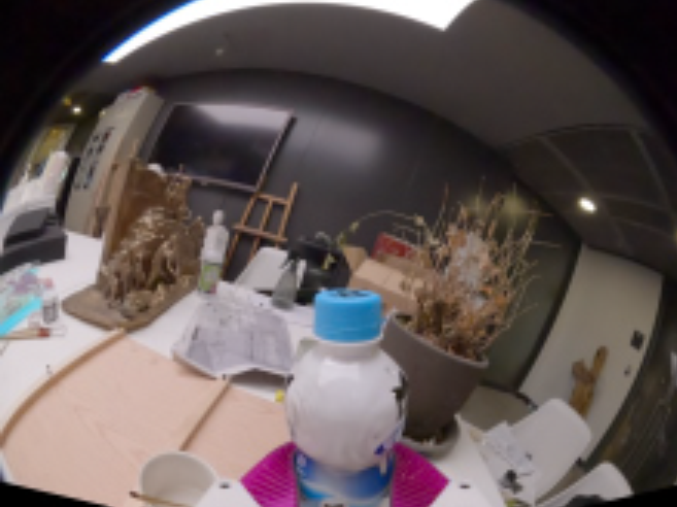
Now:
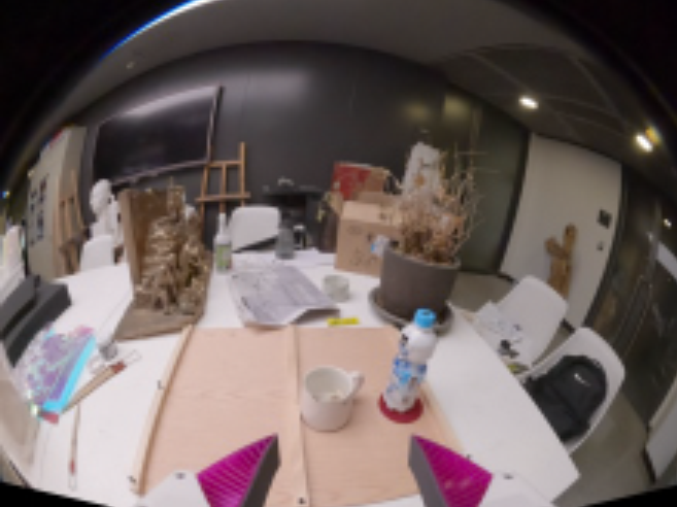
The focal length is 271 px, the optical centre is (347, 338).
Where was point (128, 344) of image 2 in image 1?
[66, 318]
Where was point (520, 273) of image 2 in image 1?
[542, 396]
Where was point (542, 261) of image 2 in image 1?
[566, 385]
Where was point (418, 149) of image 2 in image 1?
[470, 239]
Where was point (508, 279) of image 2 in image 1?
[526, 401]
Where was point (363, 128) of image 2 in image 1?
[418, 205]
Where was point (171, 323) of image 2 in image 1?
[106, 317]
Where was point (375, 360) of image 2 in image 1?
hidden
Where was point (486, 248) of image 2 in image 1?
[511, 364]
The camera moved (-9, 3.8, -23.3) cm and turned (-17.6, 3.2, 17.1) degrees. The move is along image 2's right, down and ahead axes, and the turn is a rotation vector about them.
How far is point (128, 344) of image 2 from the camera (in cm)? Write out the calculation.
In image 1: (66, 318)
Lens distortion: too large to triangulate
Estimated depth: about 53.6 cm
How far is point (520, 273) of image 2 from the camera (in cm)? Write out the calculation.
In image 1: (542, 396)
Lens distortion: too large to triangulate
Estimated depth: about 347.0 cm
